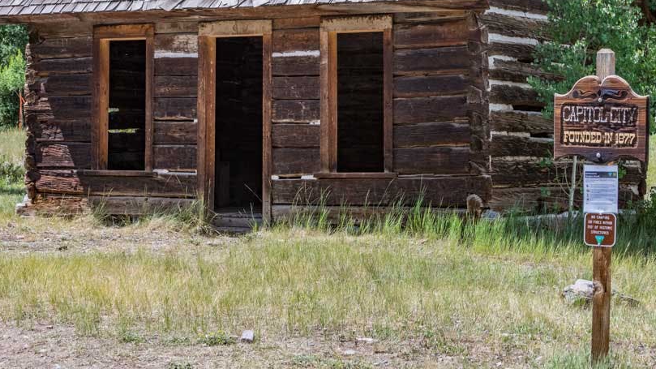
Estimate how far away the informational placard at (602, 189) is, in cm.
742.6
